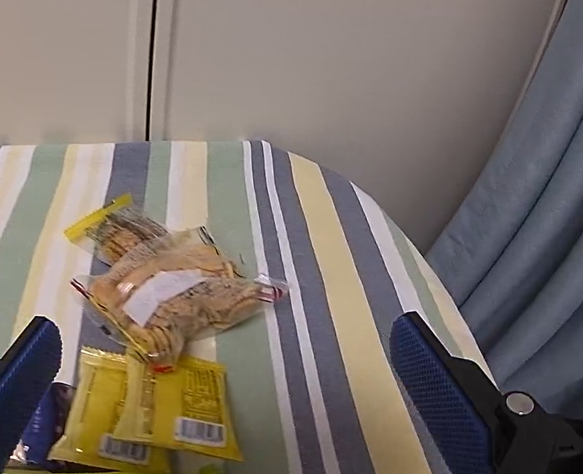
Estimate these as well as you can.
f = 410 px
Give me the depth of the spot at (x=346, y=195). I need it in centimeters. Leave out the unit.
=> 35.9
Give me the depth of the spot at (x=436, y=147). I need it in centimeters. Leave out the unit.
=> 45.2
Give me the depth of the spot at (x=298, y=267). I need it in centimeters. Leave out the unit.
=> 28.9
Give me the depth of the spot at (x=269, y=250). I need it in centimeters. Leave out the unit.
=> 29.3
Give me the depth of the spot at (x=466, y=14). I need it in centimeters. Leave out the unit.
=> 33.4
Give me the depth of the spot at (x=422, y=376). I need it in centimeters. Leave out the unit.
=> 9.5
